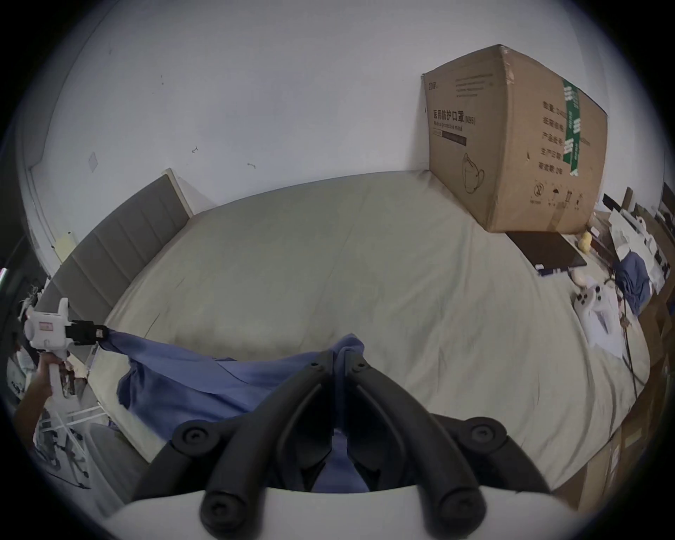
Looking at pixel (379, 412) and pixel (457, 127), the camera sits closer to pixel (379, 412).
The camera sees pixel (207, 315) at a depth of 398 mm.
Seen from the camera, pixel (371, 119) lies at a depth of 750 mm.
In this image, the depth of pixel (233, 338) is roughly 343 mm.
